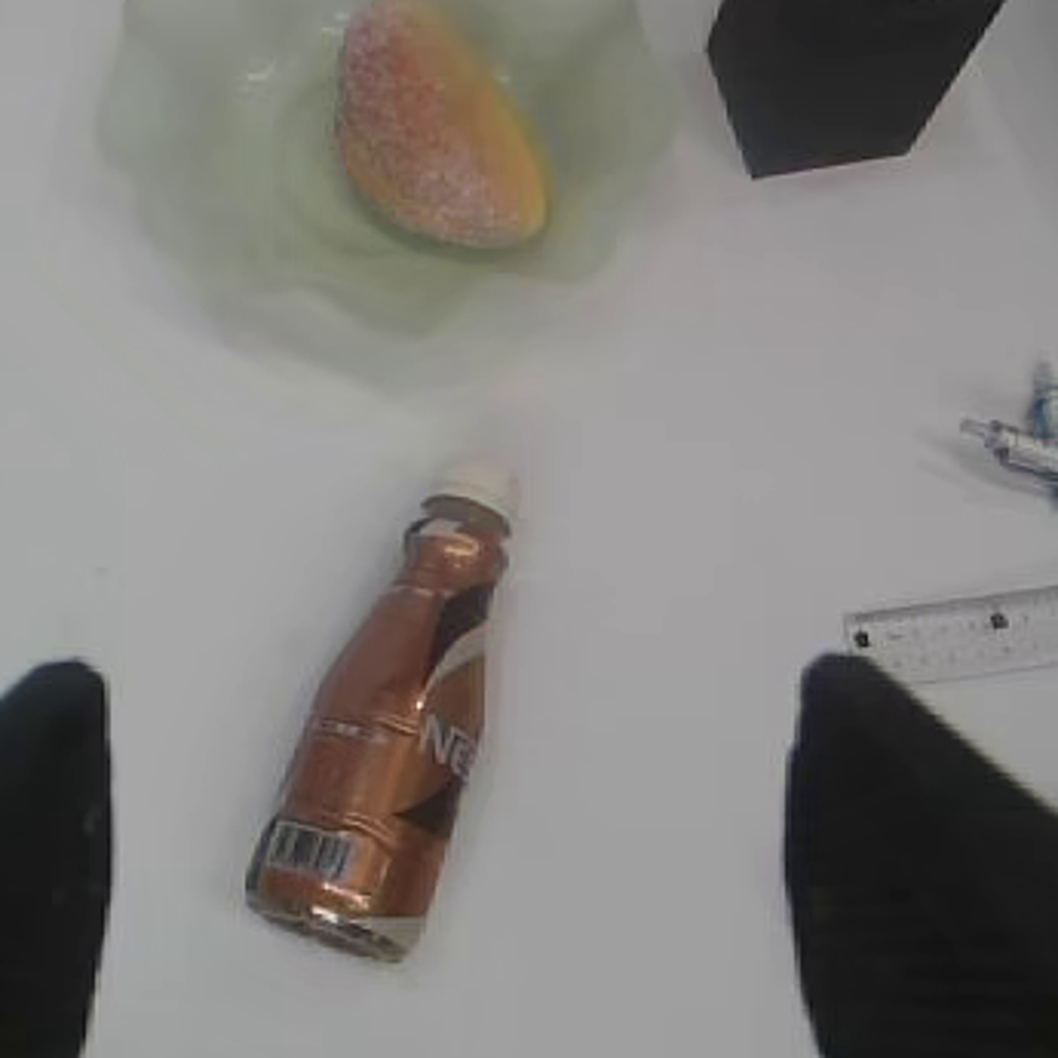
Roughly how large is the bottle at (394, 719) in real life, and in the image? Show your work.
True size ≈ 16.4 cm
Edge pixels: (321, 941), (480, 464)
Apparent size = √((480 − 321)² + (941 − 464)²) = 503 px
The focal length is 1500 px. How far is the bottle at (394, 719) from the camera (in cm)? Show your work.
Depth = focal length × true size / apparent size = 1500 × 16.4 / 503 = 48.9 cm
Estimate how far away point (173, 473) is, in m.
0.567
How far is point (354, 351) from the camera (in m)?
0.593
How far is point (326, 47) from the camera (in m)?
0.645
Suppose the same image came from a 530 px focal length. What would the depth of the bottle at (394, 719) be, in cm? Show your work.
Depth = focal length × true size / apparent size = 530 × 16.4 / 503 = 17.3 cm
